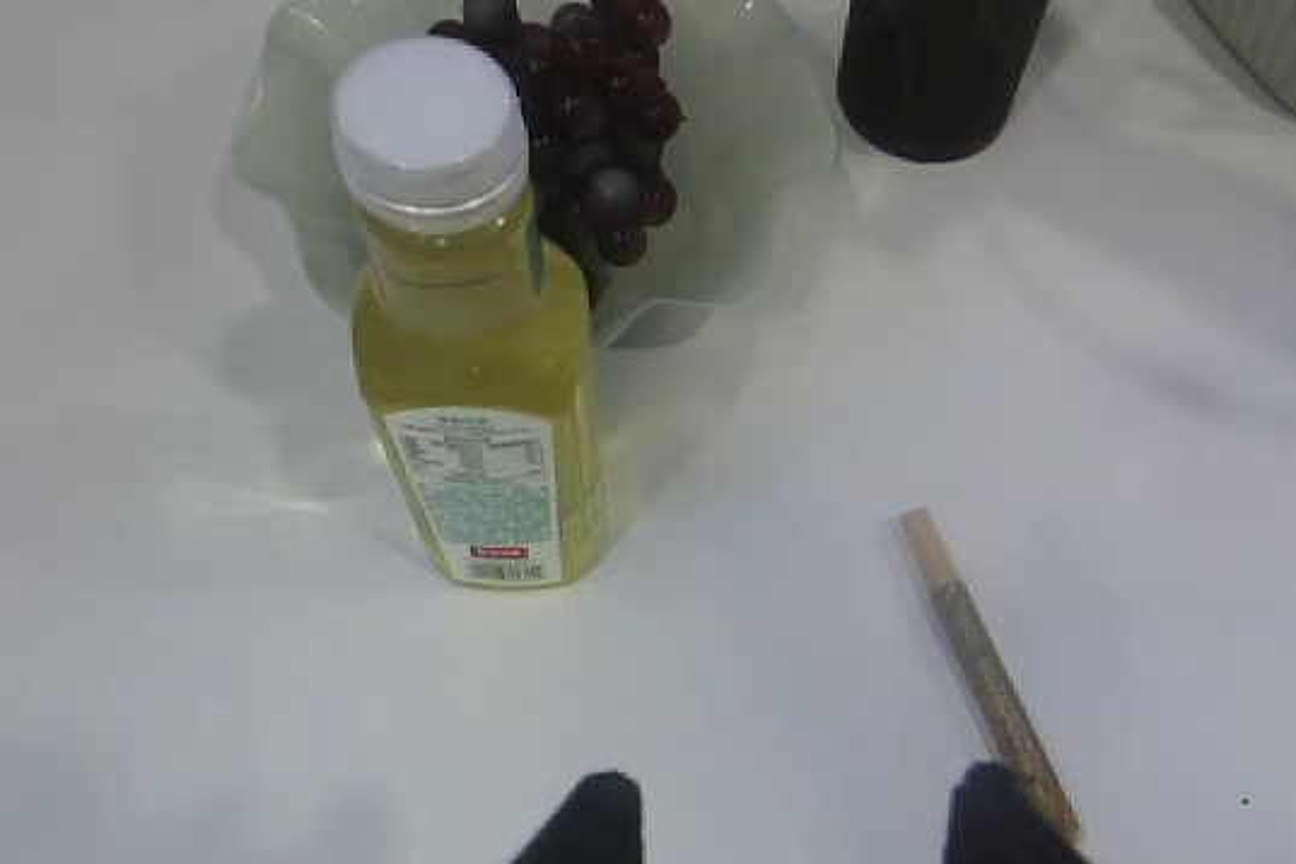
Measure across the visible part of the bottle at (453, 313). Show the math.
Real span ≈ 6.0 cm
Opposite edges: (353, 323), (586, 301)
Span in the image = √((586 - 353)² + (323 - 301)²) = 234 px
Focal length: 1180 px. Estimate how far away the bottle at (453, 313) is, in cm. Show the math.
Distance = focal length · real span / span in the image = 1180 · 6.0 / 234 = 30.3 cm
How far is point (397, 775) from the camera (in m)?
0.393
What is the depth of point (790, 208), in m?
0.509
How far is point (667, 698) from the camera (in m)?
0.413
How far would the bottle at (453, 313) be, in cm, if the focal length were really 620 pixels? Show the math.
Distance = focal length · real span / span in the image = 620 · 6.0 / 234 = 15.9 cm
